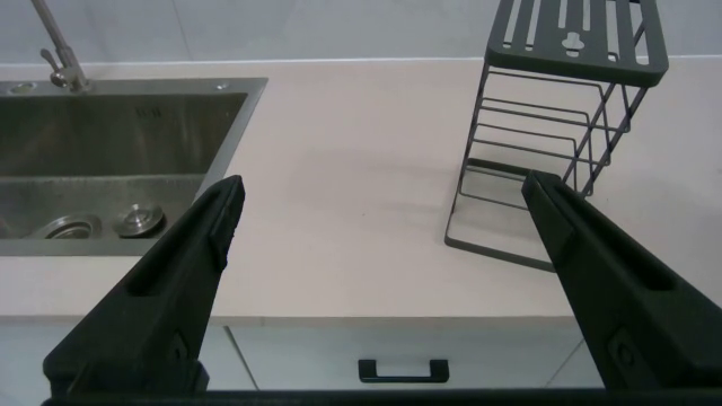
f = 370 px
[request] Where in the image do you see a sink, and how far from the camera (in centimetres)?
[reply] <124, 124>, 65.8cm
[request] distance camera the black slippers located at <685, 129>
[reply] I can't find the black slippers in this picture.
